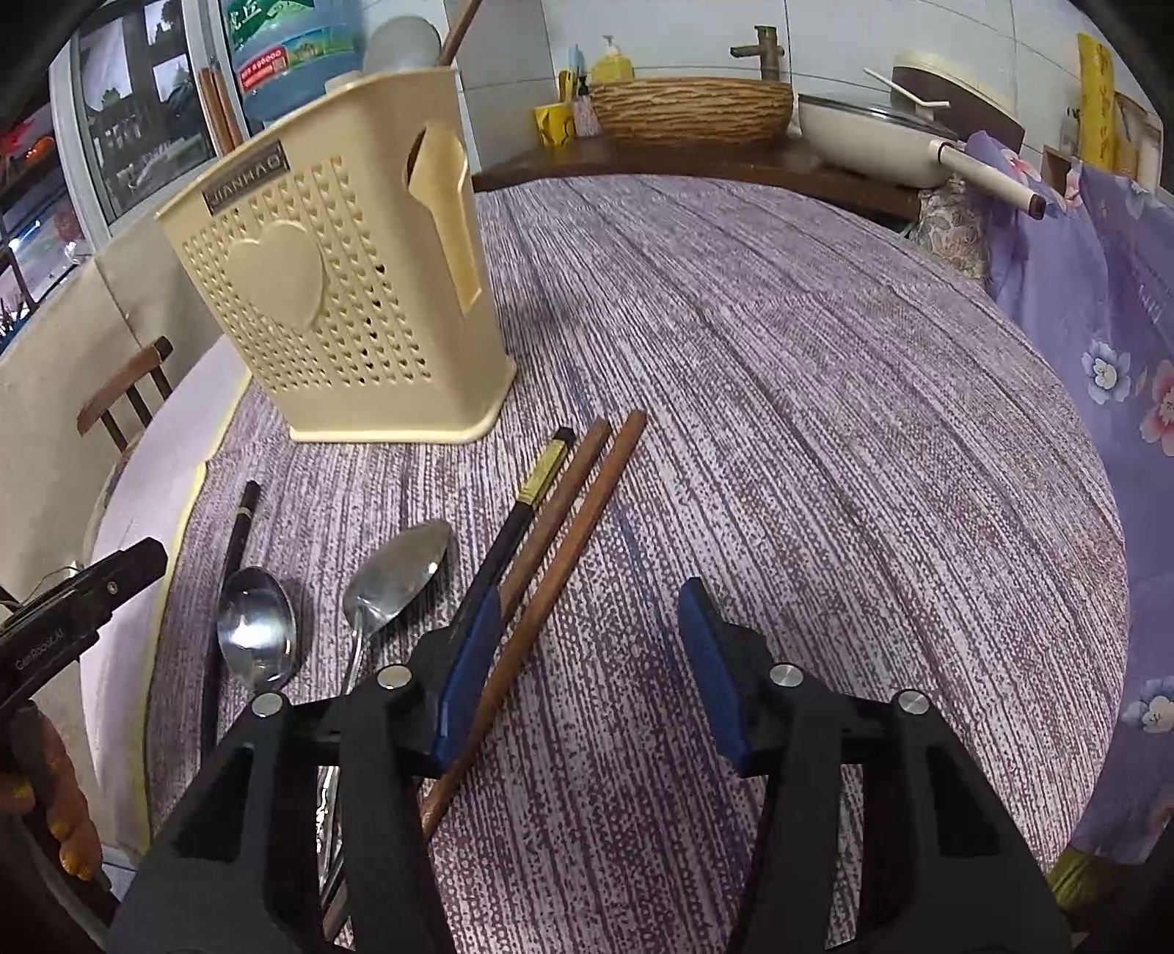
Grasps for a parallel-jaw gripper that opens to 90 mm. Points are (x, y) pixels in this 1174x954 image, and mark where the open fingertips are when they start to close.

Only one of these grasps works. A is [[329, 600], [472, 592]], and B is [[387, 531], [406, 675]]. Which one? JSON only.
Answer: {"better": "A", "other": "slips"}

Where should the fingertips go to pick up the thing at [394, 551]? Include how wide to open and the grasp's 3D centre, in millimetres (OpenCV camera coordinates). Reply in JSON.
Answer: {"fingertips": [[329, 596], [468, 600]], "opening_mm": 59, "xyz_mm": [-69, 44, 145]}

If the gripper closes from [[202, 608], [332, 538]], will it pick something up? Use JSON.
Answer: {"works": false, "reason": "slips"}

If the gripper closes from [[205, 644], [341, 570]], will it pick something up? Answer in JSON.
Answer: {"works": true}

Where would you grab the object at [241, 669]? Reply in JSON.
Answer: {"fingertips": [[214, 643], [332, 614]]}

